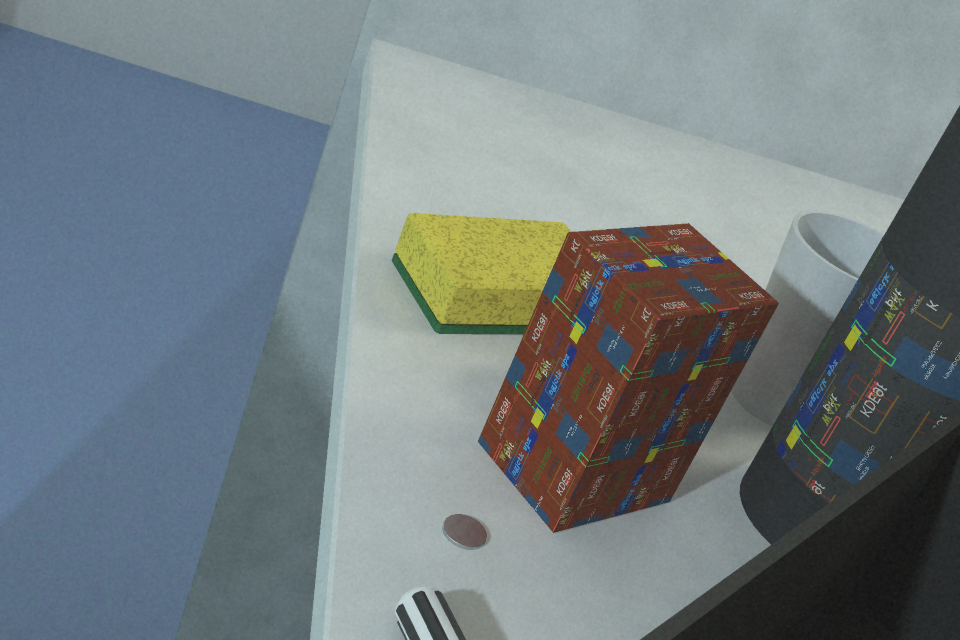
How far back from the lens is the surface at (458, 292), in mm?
702 mm
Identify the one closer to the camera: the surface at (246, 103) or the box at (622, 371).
the box at (622, 371)
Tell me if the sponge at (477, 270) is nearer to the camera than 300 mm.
no
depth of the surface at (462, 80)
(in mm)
1014 mm
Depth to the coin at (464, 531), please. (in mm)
590 mm
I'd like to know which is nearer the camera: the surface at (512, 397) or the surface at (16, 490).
the surface at (512, 397)
